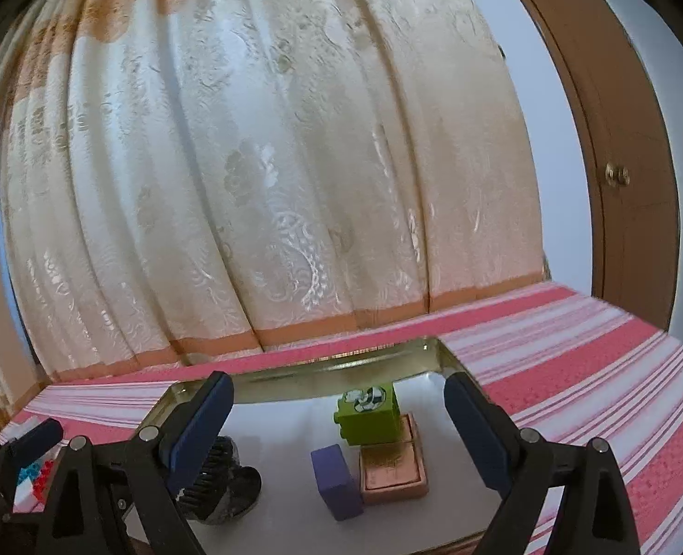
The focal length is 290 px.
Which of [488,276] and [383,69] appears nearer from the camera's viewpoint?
[383,69]

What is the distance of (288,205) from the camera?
366 millimetres

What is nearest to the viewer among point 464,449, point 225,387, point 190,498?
point 225,387

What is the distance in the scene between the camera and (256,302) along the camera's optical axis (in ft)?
1.343

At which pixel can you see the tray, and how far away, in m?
(334, 370), 0.270 m

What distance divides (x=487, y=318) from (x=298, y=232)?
296 millimetres

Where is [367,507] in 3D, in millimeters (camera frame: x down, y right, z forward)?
(148, 18, 138)

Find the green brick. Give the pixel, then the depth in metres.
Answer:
(369, 414), 0.172 metres

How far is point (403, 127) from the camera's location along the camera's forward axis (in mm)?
347

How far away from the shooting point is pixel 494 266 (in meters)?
0.425

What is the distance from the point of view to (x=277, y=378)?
0.886ft

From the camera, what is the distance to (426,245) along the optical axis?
0.402m

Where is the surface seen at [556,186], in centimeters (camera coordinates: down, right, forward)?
(-20.6, 46.7, 46.4)

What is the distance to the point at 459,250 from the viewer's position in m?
0.403

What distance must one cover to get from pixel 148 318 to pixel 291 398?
294mm

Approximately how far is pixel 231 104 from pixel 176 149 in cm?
10.1

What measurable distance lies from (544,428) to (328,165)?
1.294 ft

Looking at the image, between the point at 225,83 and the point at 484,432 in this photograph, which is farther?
the point at 225,83

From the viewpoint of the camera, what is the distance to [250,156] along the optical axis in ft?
1.139
